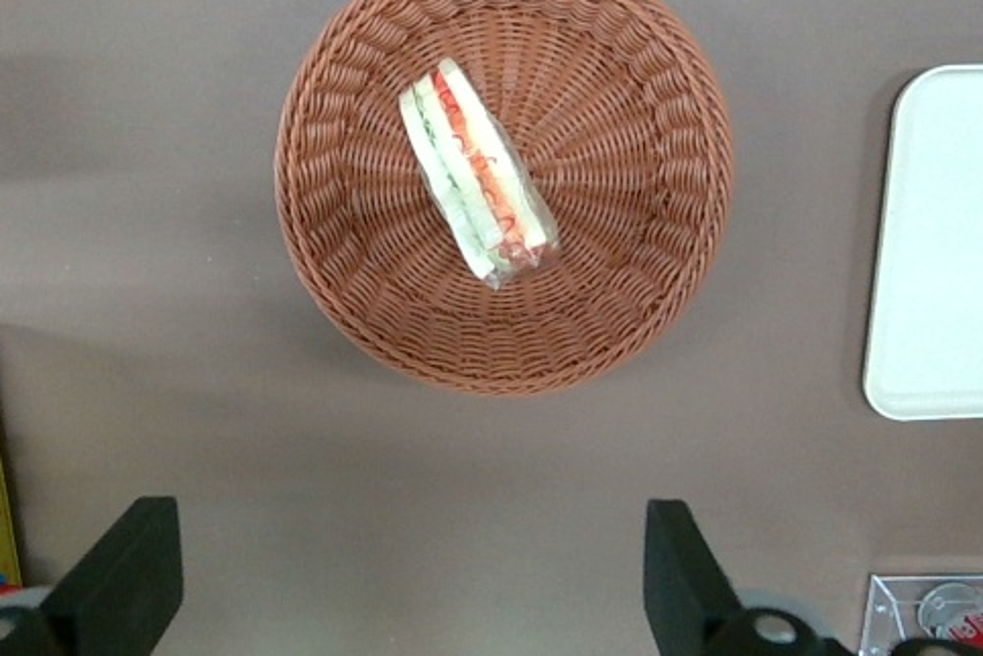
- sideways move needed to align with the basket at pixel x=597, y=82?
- Right by 9.4 cm
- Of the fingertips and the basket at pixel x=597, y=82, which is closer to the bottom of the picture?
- The fingertips
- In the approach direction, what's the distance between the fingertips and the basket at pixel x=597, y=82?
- About 38.6 cm
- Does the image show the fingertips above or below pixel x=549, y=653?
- Above
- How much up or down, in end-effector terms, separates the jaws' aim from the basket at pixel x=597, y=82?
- Up by 10.6 cm
